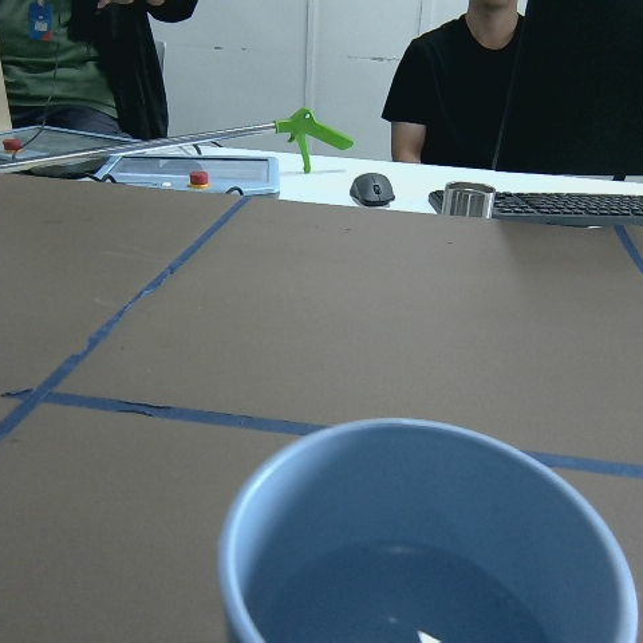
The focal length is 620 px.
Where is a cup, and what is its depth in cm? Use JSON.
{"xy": [429, 563], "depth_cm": 16.3}
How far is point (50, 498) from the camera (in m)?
0.268
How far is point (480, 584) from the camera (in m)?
0.156
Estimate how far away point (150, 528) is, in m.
0.256
